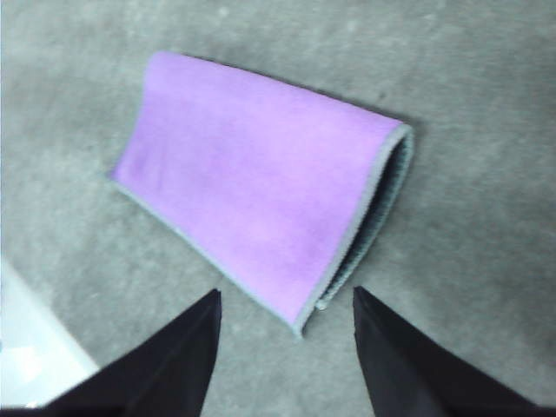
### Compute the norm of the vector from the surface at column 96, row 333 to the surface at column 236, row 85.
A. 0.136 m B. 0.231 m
B

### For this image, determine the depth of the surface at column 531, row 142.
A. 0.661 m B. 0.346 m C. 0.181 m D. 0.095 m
C

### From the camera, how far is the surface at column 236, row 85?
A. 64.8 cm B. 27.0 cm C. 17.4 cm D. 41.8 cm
B

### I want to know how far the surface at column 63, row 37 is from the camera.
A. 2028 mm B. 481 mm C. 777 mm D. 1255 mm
B

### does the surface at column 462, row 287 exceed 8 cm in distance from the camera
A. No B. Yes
B

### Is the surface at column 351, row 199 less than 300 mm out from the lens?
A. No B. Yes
B

